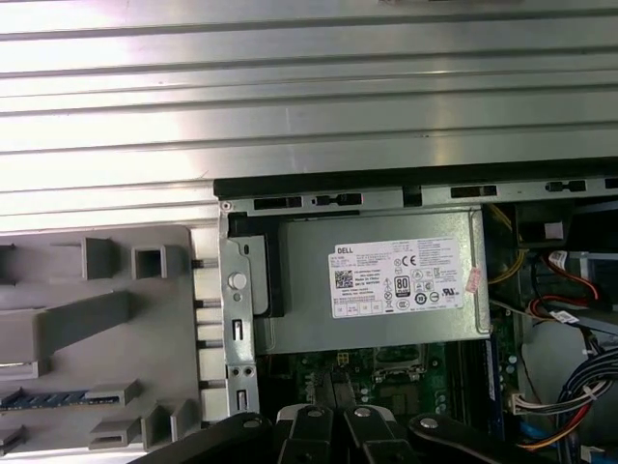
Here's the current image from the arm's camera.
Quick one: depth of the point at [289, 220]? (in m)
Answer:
The camera is 0.222 m from the point at [289, 220].
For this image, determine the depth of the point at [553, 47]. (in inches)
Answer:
The point at [553, 47] sits about 15.6 in away.
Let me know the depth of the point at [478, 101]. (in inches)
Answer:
Around 15.4 in.
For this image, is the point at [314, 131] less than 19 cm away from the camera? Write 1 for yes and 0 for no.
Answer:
0
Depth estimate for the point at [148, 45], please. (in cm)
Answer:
38.6 cm from the camera.
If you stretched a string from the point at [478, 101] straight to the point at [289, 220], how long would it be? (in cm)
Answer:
The distance is about 28.5 cm.
